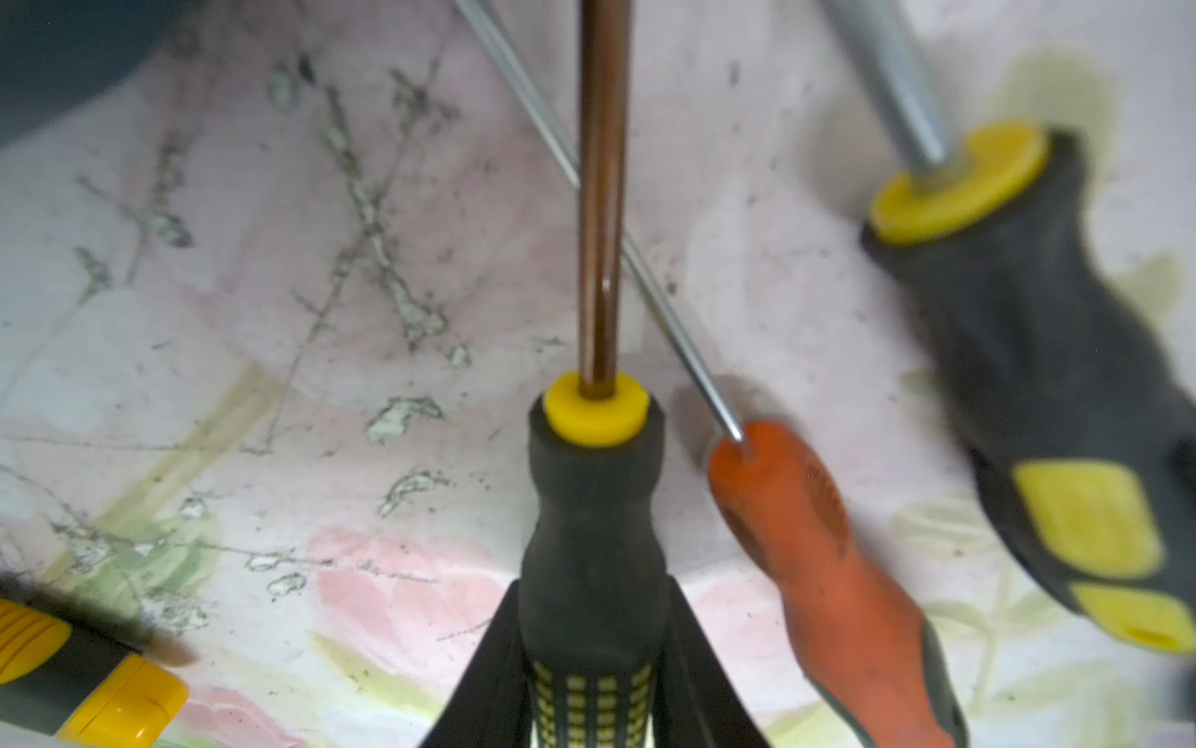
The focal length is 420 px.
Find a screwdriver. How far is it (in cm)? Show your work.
Position in the image: (866, 645)
Edges: (736, 529), (822, 471)
Apparent span = sqrt((822 - 736)^2 + (529 - 471)^2) = 104 px
True span: about 1.6 cm
Depth = focal length * true span / apparent span = 420 * 1.6 / 104 = 6.5 cm
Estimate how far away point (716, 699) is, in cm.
6.2
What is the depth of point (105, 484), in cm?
9.8
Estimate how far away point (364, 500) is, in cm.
9.4
